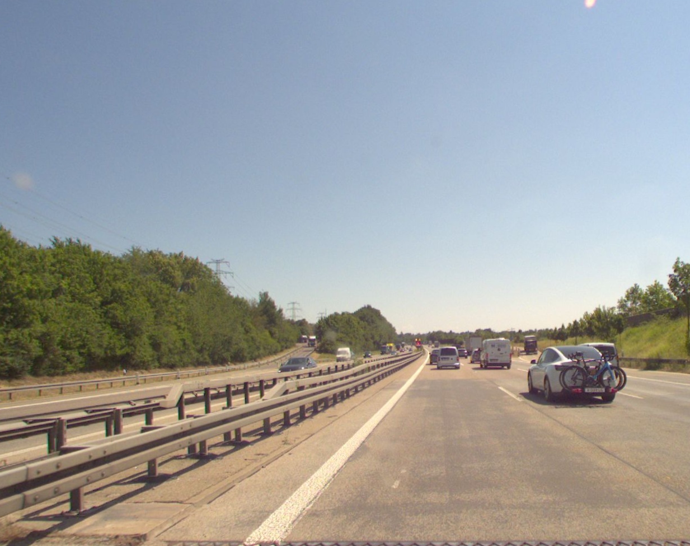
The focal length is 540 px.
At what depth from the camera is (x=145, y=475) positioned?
6.50 m

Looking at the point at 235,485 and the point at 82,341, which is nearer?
the point at 235,485

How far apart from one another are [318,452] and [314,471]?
1.41m

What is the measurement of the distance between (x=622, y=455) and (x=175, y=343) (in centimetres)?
6851

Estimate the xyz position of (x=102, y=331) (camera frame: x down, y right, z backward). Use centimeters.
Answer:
(536, -2058, -5140)

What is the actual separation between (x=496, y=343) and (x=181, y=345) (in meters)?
46.0

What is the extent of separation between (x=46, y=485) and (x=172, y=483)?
2078 millimetres

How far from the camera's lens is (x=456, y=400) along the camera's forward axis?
15442mm

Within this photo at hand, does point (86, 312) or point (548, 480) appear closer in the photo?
point (548, 480)

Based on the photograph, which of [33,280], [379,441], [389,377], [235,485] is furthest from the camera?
[33,280]

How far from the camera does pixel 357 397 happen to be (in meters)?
18.3

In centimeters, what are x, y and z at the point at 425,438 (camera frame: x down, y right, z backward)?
(275, 140, -884)

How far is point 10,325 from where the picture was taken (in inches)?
1584

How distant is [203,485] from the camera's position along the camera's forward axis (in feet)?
19.7

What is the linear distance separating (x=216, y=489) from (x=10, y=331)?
38.4 m

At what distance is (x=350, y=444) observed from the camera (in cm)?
857

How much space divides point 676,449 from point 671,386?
532 inches

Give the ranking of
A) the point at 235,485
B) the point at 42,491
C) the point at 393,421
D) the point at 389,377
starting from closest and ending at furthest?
the point at 42,491 < the point at 235,485 < the point at 393,421 < the point at 389,377

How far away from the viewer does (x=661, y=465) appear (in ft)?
19.6

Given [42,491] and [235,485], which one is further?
[235,485]

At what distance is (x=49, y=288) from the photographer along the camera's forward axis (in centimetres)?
4271

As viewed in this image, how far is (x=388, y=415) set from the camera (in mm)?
12456

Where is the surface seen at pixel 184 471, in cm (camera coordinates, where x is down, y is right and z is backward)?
(241, -189, -677)
